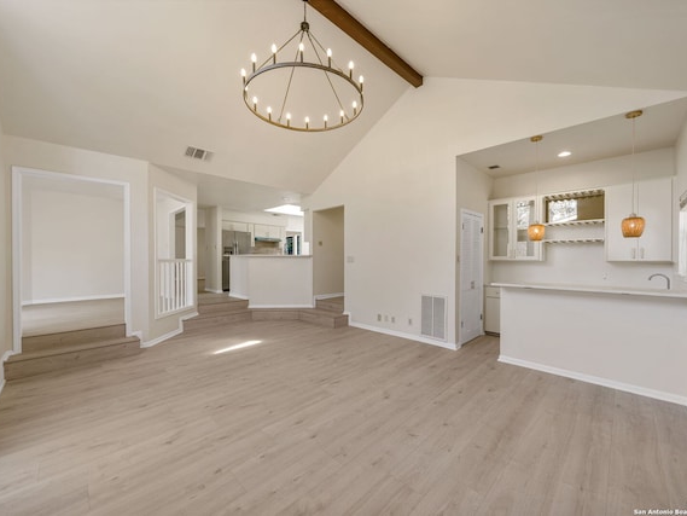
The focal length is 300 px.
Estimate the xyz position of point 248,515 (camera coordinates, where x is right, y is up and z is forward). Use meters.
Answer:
(-0.50, -1.36, 1.60)

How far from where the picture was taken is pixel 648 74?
8.42ft

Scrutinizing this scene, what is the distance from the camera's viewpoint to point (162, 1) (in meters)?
2.84

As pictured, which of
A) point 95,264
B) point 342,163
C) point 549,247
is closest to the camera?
point 549,247

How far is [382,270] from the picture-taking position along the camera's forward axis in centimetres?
542

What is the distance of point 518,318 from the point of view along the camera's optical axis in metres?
3.77

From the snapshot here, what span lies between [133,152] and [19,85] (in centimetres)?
124

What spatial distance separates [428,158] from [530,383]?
3.35 metres

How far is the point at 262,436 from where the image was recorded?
232 cm

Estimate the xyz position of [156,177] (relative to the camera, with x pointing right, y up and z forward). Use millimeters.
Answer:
(-2907, 1260, 4769)

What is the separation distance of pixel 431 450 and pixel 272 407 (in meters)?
1.42

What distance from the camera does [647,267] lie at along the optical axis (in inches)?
159

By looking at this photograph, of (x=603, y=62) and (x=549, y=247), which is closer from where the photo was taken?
(x=603, y=62)

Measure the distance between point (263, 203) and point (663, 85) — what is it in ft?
23.6

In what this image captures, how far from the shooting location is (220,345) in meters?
4.70

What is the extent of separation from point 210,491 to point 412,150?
4.81m

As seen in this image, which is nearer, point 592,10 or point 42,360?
point 592,10

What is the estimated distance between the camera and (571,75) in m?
3.03

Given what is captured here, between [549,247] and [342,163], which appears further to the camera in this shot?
[342,163]

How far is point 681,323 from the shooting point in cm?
274

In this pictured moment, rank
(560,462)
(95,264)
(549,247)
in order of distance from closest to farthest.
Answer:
1. (560,462)
2. (549,247)
3. (95,264)

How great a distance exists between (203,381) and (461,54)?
15.2 ft

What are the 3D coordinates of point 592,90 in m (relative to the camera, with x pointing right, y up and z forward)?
(2.67, 1.79, 3.14)
